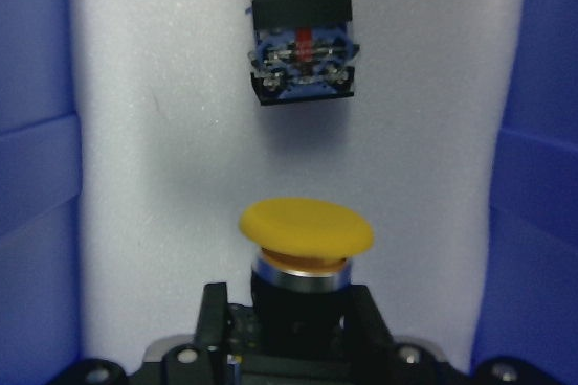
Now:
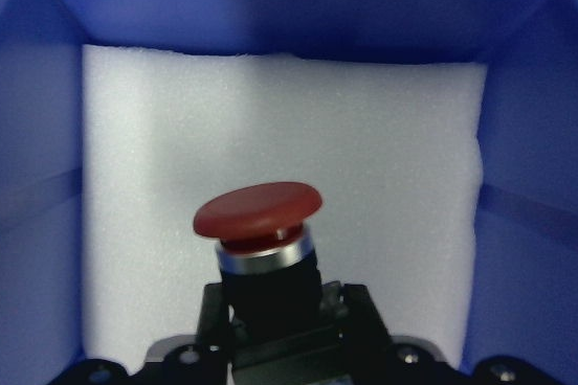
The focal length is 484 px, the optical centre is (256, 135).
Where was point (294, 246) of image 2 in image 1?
moved
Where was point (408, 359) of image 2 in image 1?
on the gripper
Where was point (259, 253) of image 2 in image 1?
moved
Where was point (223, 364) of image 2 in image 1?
on the gripper
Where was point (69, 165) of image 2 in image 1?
moved
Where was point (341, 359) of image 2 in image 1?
on the gripper
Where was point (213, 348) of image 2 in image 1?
on the gripper
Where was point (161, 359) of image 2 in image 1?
on the gripper
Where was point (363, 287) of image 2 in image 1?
on the gripper
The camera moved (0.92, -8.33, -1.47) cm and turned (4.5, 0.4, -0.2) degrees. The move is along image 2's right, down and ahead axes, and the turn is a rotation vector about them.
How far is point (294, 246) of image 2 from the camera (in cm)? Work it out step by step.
Same point in image 1: it moved, so can't triangulate
Depth by eye ≈ 13.2 cm
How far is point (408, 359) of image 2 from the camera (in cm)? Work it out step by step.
Same point in image 1: it moves with the camera, so can't triangulate
Depth by eye ≈ 11.1 cm
